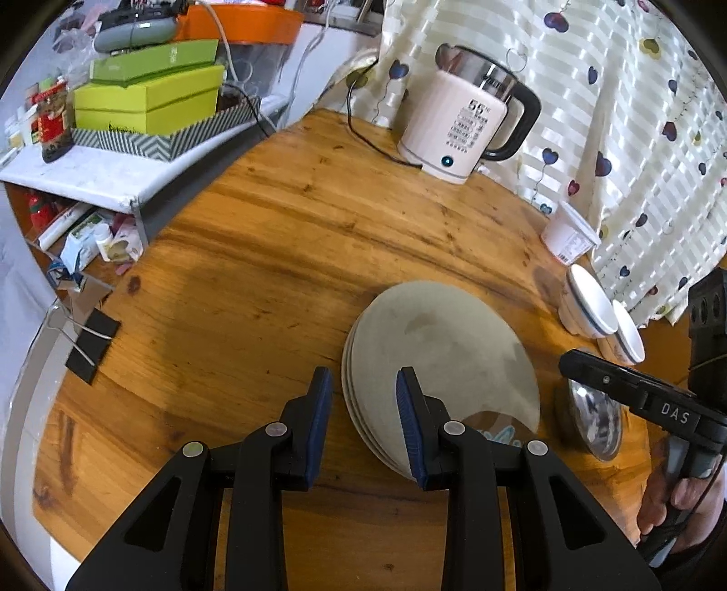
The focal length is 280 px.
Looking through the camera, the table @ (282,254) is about 221 millimeters away.
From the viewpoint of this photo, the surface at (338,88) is 418 millimeters away.
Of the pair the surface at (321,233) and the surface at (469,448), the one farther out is the surface at (321,233).
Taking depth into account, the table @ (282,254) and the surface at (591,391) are 361 millimeters apart.
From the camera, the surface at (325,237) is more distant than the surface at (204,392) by 107 millimeters.
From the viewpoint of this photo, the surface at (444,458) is 68 millimeters away.
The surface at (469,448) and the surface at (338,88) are 580 millimeters apart.
